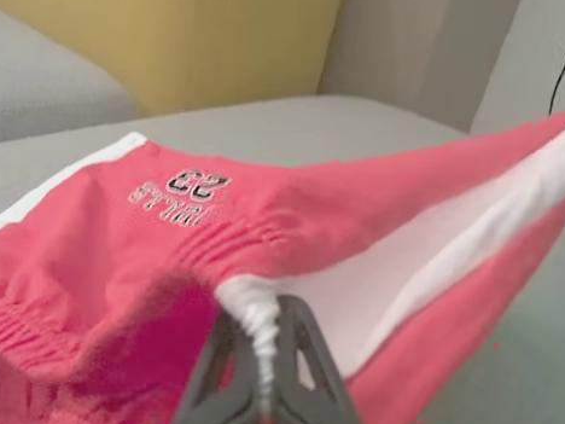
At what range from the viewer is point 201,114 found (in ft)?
2.00

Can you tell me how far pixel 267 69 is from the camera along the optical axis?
34.64 inches

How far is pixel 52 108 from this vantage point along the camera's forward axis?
2.184 ft

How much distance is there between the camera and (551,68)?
100.0 centimetres

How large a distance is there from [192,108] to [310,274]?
2.394 ft

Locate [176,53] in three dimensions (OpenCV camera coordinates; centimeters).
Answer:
(-13.8, -20.5, 78.2)

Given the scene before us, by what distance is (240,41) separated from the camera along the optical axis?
810 millimetres

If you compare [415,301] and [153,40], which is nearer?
[415,301]

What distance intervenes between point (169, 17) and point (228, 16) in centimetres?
7.5

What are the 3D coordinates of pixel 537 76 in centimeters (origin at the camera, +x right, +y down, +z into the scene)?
(42.5, -22.5, 101.6)

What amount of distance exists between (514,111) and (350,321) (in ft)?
3.33

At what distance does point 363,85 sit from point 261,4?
0.783 feet

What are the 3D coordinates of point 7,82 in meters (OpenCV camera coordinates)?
(-0.303, -0.142, 0.651)

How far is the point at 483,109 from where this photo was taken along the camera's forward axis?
108.8 cm

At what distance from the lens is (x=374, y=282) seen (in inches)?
5.33

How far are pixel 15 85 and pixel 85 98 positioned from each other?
8.1cm

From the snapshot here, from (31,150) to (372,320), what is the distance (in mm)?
393

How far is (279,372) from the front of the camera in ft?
0.28

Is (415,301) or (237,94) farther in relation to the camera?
(237,94)

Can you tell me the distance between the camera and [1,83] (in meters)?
0.64
